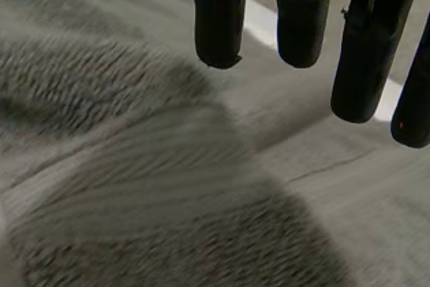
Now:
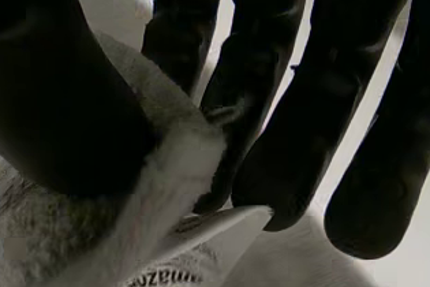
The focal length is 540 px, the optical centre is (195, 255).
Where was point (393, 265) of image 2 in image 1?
out of view
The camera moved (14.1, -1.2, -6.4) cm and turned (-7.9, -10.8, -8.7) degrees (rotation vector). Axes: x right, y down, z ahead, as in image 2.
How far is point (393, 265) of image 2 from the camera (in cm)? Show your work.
Match in image 1: out of view, so can't triangulate
Estimated depth ≈ 36.0 cm
